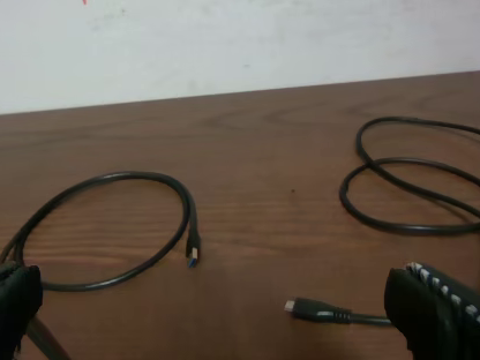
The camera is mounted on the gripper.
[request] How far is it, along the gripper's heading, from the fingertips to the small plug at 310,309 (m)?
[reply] ~0.122 metres.
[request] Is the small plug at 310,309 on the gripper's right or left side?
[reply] Right.
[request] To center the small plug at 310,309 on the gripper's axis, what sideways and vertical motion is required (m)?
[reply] Right by 0.068 metres; down by 0.149 metres.
